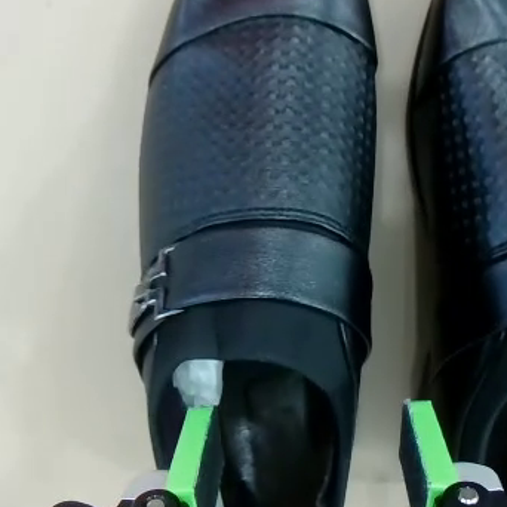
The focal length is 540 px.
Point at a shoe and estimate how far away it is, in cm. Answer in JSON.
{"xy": [249, 323], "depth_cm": 13.8}
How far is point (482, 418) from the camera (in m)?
0.169
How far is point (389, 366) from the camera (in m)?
0.249
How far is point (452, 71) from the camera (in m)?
0.187
